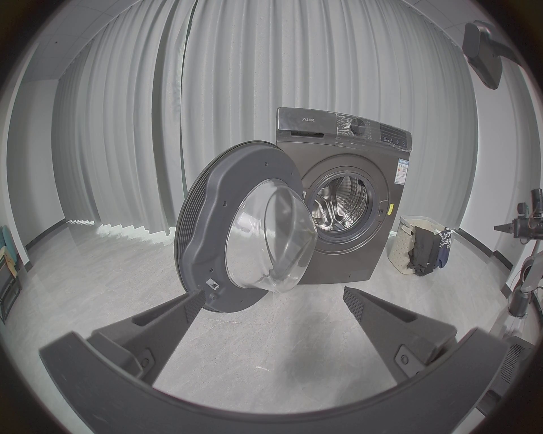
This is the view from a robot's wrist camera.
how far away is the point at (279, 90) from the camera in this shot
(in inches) 32.8 in
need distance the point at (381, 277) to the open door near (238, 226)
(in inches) 40.1 in
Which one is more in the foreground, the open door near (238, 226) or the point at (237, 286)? the open door near (238, 226)
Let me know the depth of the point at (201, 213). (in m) 0.224 m
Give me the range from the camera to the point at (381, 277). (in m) 0.788 m
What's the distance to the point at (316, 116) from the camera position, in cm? 44.6 cm
